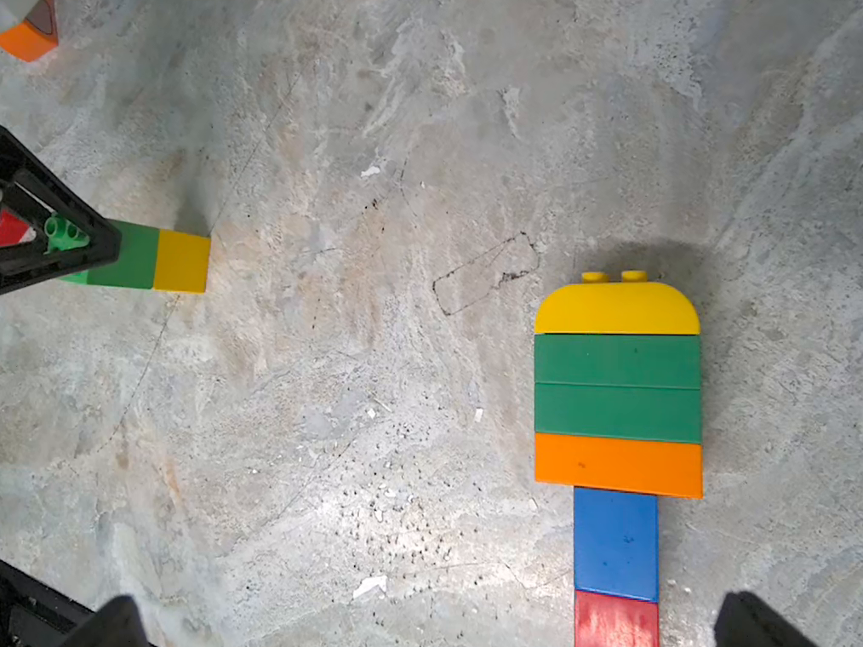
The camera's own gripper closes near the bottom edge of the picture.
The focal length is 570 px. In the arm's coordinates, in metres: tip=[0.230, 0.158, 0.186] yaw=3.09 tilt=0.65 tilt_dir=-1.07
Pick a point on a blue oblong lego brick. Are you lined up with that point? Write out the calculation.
Blue oblong lego brick: at (618, 519)
Where the gripper would land, going straight down: (559, 465)
Gap right in the image ~ 0.023 m
Gap up in the image ~ -0.018 m
Image right, in the arm's axes = (cos(yaw), sin(yaw)) = (cos(3.09), sin(3.09)) = (-0.999, 0.052)
Image up, in the arm's axes = (-sin(yaw), cos(yaw)) = (-0.052, -0.999)
Move = gap right * image right + gap up * image up = 0.023 * (-0.999, 0.052) + (-0.018) * (-0.052, -0.999) = (-0.022, 0.019) m
Goal = tip + move = (0.230, 0.158) + (-0.022, 0.019) = (0.208, 0.177) m
Distance to move = sqrt((-0.022)**2 + 0.019**2) = 0.029 m
Lined up (within 0.02 m)? 0.029 >= 0.02, so no
